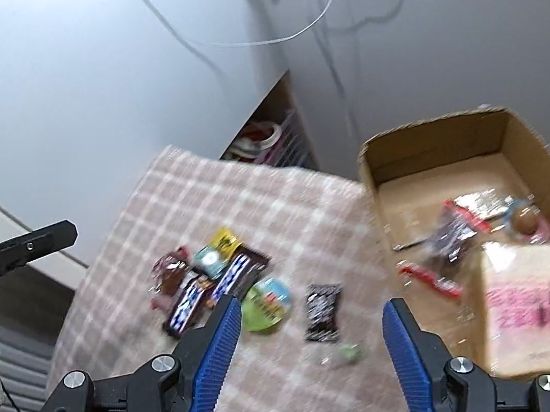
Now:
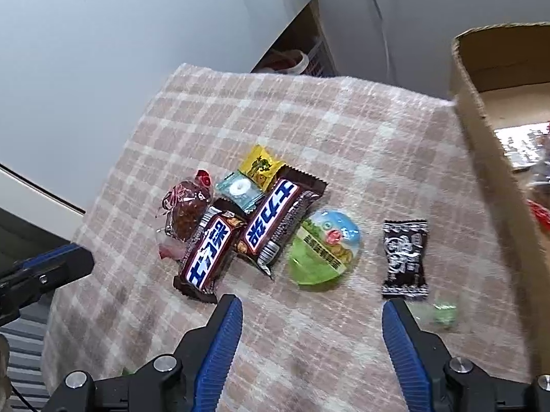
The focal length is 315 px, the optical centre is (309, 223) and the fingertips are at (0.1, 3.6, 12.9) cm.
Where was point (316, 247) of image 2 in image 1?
[259, 304]
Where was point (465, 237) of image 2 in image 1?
[369, 296]
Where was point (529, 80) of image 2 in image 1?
[440, 162]
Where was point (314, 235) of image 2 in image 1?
[258, 296]
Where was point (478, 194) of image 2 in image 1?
[382, 264]
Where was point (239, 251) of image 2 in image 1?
[208, 306]
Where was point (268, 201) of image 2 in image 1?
[229, 270]
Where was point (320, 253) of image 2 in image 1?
[261, 308]
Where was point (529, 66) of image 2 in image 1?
[438, 152]
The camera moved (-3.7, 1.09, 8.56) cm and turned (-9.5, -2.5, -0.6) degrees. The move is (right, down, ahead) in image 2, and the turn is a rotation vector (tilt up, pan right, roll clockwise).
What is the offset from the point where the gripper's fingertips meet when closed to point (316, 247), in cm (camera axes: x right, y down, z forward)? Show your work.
Match in image 1: (259, 304)
Lens distortion: too large to triangulate
Estimated depth ≈ 19.5 cm
Right of the camera = (x − centre x) × depth / focal length = (316 − 309) × 19.5 / 315 = 0.4 cm
Down from the camera = (y − centre y) × depth / focal length = (247 − 223) × 19.5 / 315 = 1.5 cm
Offset = (right, down, depth) − fingertips = (0.4, 1.5, 19.5) − (0.1, 3.6, 12.9) = (0.3, -2.1, 6.6) cm
Between the fingers? no
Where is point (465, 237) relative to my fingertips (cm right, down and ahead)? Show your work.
Match in image 1: (369, 296)
Lens distortion: too large to triangulate
Estimated depth ≈ 18.6 cm
Right of the camera ≈ 10.1 cm
Down from the camera ≈ 0.9 cm
Offset = (right, down, depth) − fingertips = (10.1, 0.9, 18.6) − (0.1, 3.6, 12.9) = (10.0, -2.7, 5.7) cm
Between the fingers? no
